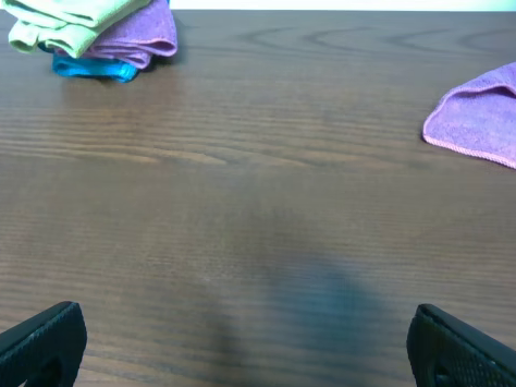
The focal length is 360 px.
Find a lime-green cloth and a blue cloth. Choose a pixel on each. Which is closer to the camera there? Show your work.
Lime-green cloth: pixel (62, 23), depth ~ 33.6 cm
Blue cloth: pixel (70, 67), depth ~ 41.2 cm
Comparison: 33.6 < 41.2
Answer: lime-green cloth
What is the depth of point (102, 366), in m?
0.205
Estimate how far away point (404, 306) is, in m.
0.226
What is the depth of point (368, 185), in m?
0.296
